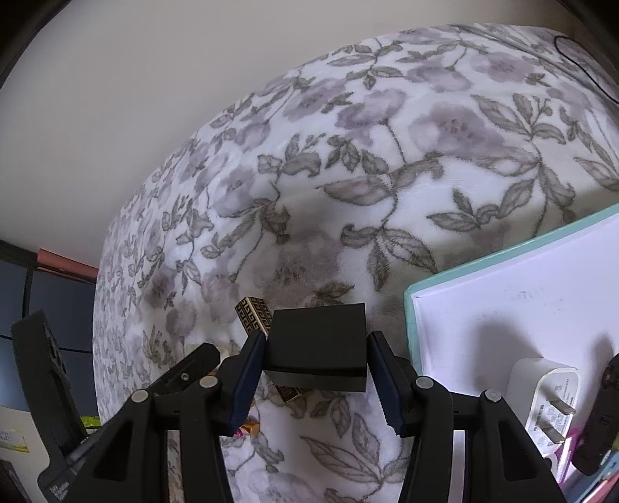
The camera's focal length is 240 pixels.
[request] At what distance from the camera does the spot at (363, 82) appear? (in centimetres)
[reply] Roughly 19.8 cm.
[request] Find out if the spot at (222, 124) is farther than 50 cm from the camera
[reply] no
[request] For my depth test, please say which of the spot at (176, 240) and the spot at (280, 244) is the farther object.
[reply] I'd go with the spot at (176, 240).
